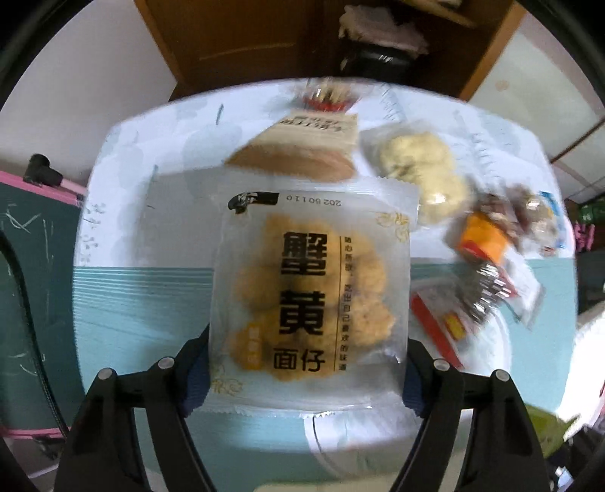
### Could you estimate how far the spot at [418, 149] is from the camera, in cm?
13.9cm

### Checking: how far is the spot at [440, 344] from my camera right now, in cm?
13.7cm

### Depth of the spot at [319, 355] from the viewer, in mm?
79mm

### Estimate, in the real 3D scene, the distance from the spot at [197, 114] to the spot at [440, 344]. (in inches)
11.7in

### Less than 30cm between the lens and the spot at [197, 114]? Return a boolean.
true

